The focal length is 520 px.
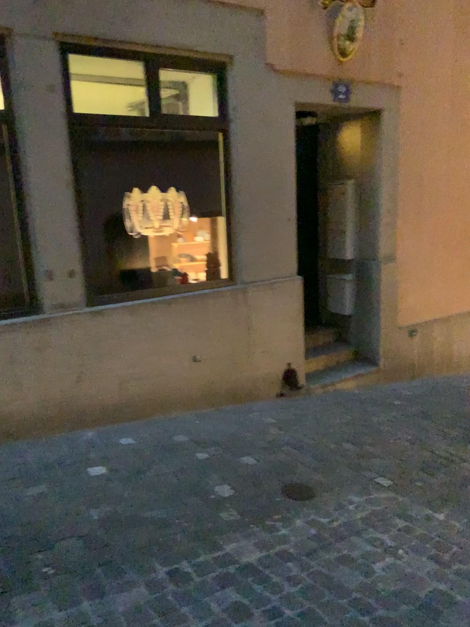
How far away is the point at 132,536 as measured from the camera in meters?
2.35

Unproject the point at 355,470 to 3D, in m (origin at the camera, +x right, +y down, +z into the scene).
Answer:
(0.74, 1.00, 3.17)

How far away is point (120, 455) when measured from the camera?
10.3 ft

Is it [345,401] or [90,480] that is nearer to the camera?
[90,480]

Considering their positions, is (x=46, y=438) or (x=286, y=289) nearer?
(x=46, y=438)

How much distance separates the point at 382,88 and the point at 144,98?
7.31 ft

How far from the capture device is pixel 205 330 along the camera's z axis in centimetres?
396

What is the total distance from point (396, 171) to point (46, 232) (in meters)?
3.28

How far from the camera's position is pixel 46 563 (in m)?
2.14

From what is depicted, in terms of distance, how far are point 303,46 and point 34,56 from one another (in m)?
2.08

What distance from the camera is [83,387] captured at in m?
3.47

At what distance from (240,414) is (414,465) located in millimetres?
1331

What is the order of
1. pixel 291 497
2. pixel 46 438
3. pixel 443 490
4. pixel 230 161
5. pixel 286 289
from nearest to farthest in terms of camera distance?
pixel 291 497 → pixel 443 490 → pixel 46 438 → pixel 230 161 → pixel 286 289

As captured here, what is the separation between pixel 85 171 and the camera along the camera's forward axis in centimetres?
332

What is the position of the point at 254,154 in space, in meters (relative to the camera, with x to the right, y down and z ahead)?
(0.16, -1.17, 3.99)

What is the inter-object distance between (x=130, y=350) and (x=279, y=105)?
2209 mm

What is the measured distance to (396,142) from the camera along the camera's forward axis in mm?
4793

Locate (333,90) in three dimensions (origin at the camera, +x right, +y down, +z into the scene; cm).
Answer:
(83, -180, 432)

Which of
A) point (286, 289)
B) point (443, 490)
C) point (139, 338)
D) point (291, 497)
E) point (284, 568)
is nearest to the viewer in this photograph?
point (284, 568)

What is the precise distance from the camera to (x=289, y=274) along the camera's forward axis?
4.33 m

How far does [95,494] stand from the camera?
8.77 ft

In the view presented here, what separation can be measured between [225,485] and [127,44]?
276 centimetres

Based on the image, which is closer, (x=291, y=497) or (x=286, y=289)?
(x=291, y=497)
